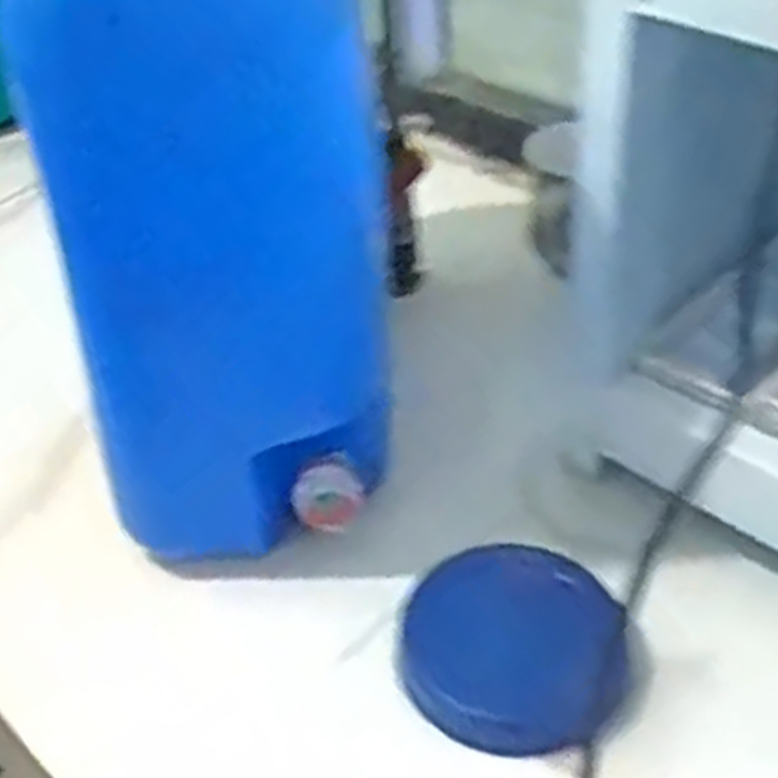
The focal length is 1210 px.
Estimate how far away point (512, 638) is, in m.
0.63
